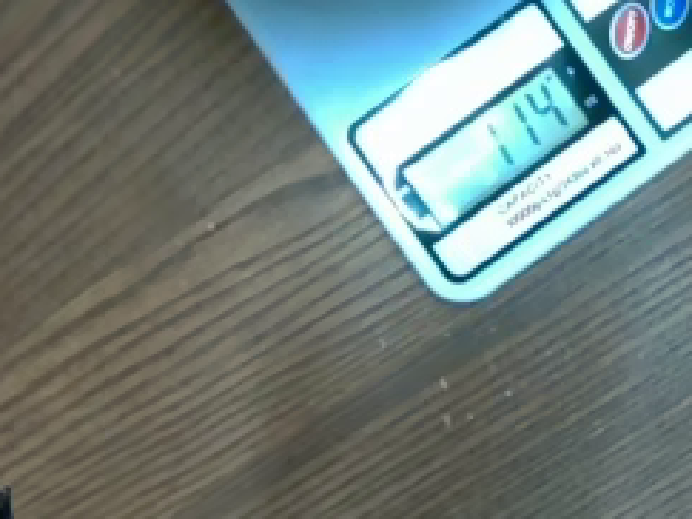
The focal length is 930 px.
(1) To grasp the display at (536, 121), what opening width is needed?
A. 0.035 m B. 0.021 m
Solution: B
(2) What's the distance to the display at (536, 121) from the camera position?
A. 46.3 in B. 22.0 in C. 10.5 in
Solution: C
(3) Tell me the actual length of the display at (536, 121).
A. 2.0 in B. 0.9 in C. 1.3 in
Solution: A
